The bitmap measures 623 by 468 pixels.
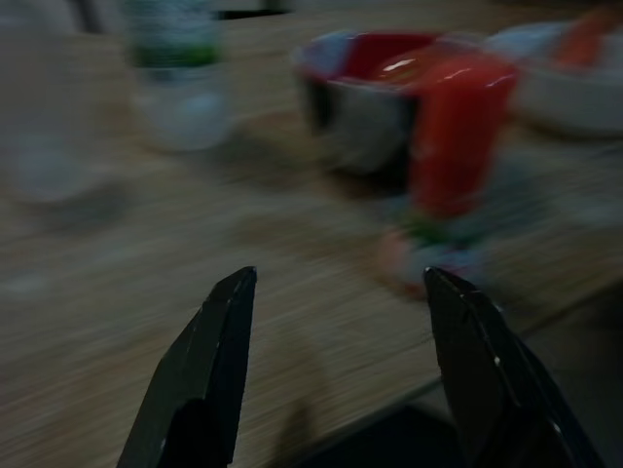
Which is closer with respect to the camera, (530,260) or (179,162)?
(530,260)

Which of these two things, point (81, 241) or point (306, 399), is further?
point (81, 241)

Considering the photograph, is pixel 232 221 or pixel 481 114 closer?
pixel 481 114

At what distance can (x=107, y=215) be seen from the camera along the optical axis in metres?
0.22

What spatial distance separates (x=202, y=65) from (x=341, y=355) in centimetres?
20.7

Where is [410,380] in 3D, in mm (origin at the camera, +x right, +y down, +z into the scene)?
(36, 54, 147)

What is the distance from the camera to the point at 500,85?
127mm

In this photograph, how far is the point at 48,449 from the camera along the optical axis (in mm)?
126

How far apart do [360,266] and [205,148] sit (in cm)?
16.2

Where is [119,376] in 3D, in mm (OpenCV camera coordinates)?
(-74, 52, 146)

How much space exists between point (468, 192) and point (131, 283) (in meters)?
0.15

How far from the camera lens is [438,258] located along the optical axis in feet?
0.53

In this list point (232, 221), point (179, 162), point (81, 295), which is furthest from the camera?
point (179, 162)

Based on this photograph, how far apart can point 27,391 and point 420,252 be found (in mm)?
159

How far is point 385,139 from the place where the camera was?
206 mm

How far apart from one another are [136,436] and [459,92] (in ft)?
0.42

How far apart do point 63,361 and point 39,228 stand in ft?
0.33

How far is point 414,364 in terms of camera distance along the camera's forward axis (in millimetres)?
152

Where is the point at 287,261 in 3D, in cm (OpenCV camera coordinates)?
(-1.3, 1.2, 19.6)

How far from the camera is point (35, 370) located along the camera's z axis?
147mm

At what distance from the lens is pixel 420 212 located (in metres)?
0.16

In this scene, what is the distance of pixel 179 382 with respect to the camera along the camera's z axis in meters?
0.07

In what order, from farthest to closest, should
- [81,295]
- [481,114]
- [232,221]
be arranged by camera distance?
[232,221]
[81,295]
[481,114]
